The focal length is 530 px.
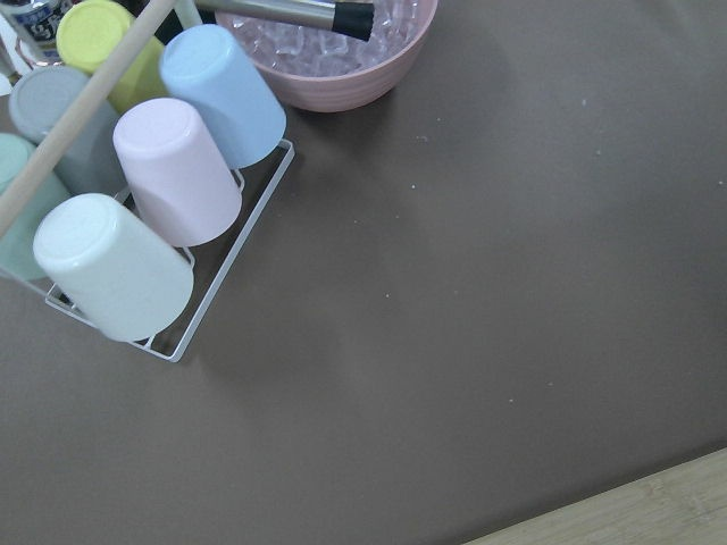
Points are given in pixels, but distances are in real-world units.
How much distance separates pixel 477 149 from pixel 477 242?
0.097 meters

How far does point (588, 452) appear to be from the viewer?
406 millimetres

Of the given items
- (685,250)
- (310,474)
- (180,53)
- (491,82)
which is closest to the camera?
(180,53)

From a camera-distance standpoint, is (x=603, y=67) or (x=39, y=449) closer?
(x=39, y=449)

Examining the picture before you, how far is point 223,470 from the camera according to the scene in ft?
1.353

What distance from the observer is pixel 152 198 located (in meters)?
0.352

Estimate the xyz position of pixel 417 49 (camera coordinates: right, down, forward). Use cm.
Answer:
(4.6, -19.7, 45.9)

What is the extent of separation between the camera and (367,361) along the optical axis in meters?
0.438

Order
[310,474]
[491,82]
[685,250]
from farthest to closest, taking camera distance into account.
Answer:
[491,82] → [685,250] → [310,474]

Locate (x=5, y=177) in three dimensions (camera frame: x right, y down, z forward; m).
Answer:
(-0.226, -0.062, 0.331)

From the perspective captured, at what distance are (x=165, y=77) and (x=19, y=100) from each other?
0.321 ft

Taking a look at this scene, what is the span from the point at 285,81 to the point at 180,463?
320 millimetres

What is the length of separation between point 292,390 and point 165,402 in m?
0.105

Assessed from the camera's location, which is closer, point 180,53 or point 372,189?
point 180,53

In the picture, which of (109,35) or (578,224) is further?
(578,224)

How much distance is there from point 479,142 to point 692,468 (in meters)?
0.323

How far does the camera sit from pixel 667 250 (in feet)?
1.517

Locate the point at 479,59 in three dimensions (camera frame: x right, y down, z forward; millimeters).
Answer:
(119, -222, 543)

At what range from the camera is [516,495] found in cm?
39.7

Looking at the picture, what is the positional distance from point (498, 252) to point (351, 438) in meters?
0.203

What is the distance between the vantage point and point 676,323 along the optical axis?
43.9 centimetres

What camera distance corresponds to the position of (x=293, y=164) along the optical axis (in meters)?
0.507

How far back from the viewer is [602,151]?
0.500 metres
